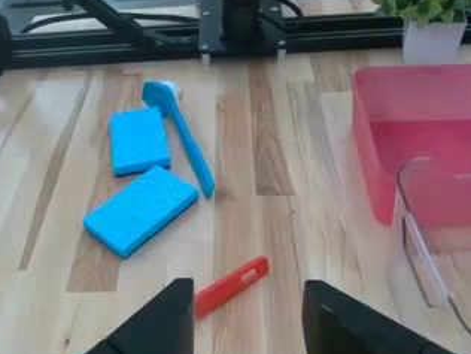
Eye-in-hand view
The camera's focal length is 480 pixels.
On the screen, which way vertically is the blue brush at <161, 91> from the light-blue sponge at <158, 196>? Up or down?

Up

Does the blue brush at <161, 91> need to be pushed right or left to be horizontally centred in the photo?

Right

